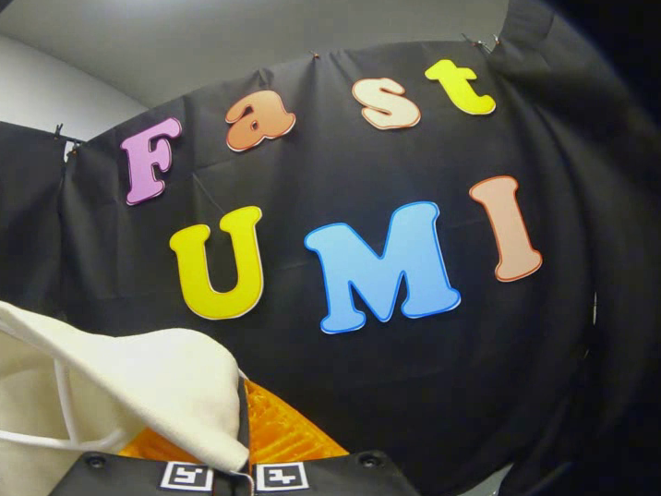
lens-to-point at <438, 197> distance ... 71 cm.
the point at <1, 234> z distance from camera ... 53 cm.
distant one of the point at <90, 222>, the point at <445, 325> ... The point at <90, 222>.
the point at <1, 234>–the point at <147, 219> distance ... 60 cm.
true distance the point at <441, 397> to the point at <407, 66> ... 110 cm.
the point at <407, 66> distance from lens ... 81 cm.
camera proximity the point at <441, 397> vs the point at <147, 219> ... The point at <441, 397>.
